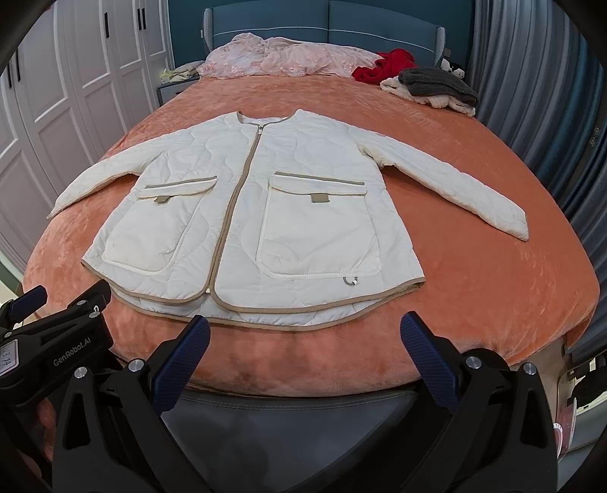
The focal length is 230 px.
Prompt: Depth check: which is nearer the camera, the surface at (390, 289) or the surface at (337, 231)?
Response: The surface at (390, 289).

Prompt: Please compute the straight-line distance between the surface at (273, 253) and the surface at (250, 60).
Response: 143.0 cm.

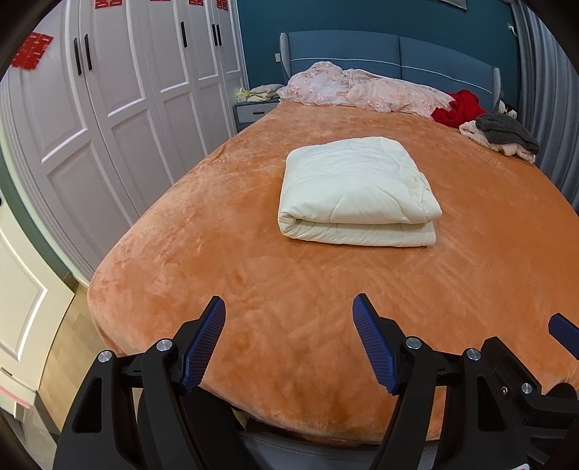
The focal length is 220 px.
Prompt: Depth check: which is nearer the camera, the surface at (302, 68) or the surface at (411, 108)?
Response: The surface at (411, 108).

Prompt: Please compute the straight-line distance between the surface at (339, 353) and the surface at (336, 175).
Response: 25.3 cm.

